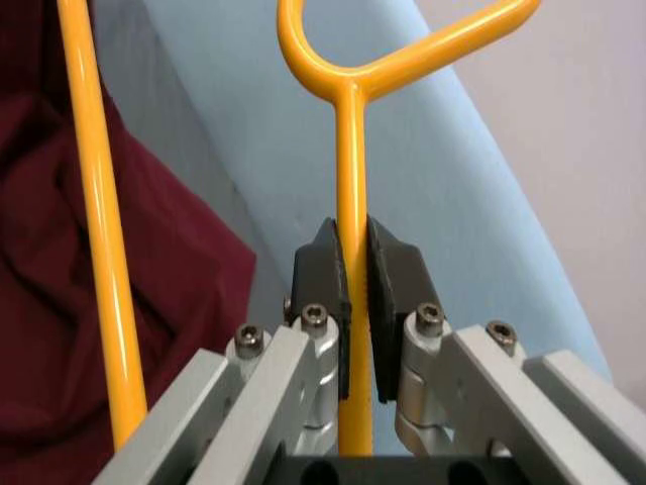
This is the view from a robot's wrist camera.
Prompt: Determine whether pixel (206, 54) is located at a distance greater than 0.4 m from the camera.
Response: Yes

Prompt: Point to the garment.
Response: (51, 264)

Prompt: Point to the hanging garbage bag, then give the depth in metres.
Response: No hanging garbage bag in view, so I can't say.

